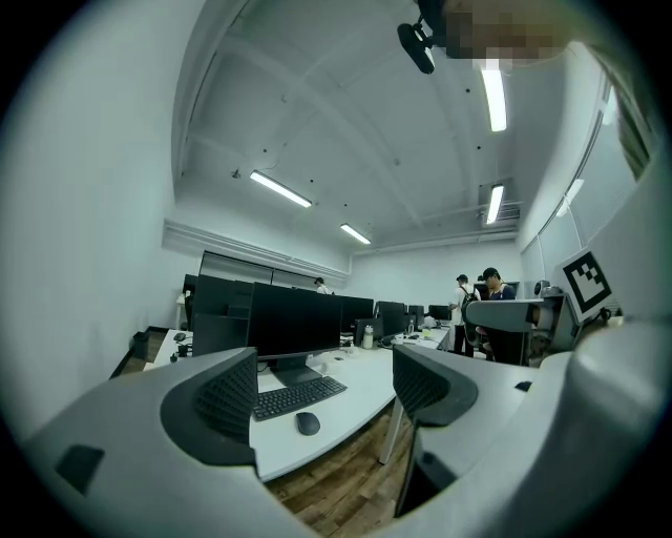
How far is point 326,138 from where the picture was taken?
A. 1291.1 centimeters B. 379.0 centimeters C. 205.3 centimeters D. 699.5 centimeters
C.
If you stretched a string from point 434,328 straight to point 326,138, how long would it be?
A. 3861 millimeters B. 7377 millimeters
A.
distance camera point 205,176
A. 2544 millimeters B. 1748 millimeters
A.
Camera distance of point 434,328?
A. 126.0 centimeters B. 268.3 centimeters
B.
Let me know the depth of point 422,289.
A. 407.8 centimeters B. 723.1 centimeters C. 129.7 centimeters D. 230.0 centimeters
A.
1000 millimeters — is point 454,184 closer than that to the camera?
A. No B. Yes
A.
